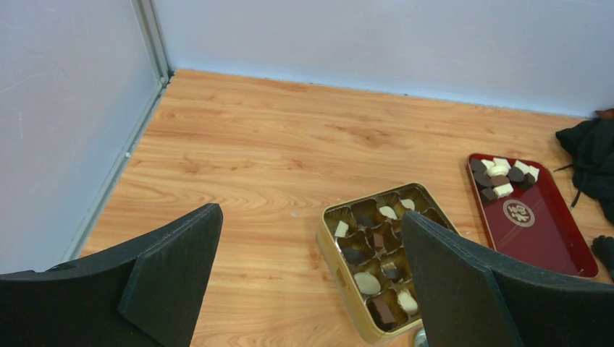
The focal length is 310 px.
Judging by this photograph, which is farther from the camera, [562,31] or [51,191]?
[562,31]

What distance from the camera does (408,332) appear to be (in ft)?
1.32

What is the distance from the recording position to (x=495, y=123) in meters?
0.70

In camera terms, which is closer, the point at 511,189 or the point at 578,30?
the point at 511,189

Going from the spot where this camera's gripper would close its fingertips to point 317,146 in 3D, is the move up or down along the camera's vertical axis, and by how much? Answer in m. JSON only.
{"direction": "up", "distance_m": 0.076}

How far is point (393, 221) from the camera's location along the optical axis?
45.3cm

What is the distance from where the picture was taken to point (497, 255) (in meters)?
0.09

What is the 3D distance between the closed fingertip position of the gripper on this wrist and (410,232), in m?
0.05

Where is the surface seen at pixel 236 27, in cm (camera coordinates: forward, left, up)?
(63.8, 15.7, 30.6)

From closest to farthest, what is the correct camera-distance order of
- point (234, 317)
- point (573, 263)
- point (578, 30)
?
point (234, 317) < point (573, 263) < point (578, 30)

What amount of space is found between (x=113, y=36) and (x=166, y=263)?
1.953 feet

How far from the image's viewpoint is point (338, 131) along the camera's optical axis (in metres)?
0.63

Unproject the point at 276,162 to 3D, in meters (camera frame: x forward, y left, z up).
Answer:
(0.562, 0.064, 0.026)

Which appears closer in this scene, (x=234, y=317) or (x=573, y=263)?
(x=234, y=317)

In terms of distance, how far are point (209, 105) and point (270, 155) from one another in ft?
0.60

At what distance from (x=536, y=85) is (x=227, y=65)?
71.5 centimetres

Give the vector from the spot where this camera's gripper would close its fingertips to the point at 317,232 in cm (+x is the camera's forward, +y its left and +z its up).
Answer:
(31.5, -0.8, -6.4)

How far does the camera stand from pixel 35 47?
383mm

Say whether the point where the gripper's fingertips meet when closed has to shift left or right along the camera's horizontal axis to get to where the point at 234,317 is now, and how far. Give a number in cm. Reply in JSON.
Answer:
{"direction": "left", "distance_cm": 9.8}

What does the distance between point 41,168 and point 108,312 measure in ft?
1.50

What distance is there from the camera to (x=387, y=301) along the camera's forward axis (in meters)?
0.40

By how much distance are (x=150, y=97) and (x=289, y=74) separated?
1.006 ft

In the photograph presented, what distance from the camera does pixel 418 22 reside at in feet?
2.04

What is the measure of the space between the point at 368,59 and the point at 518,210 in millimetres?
423

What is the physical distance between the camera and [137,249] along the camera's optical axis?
88 mm

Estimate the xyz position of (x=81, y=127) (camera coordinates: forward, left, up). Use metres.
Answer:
(0.470, 0.352, 0.075)

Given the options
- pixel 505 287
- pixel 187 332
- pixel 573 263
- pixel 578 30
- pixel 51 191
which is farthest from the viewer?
pixel 578 30
